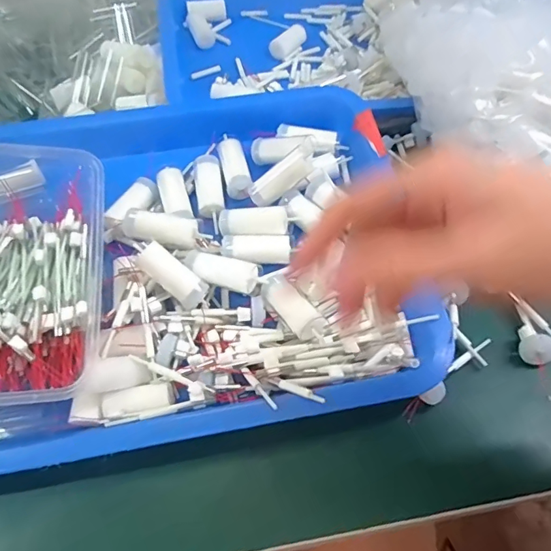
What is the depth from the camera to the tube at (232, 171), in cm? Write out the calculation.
Opposite edges: (225, 134), (240, 199)
Physical size parallel to the image plane: about 5.3 cm
Size in the image = sqrt((240 - 225)^2 + (199 - 134)^2) = 67 px
Focal length: about 480 px
Depth = focal length * physical size / size in the image = 480 * 5.3 / 67 = 38.0 cm
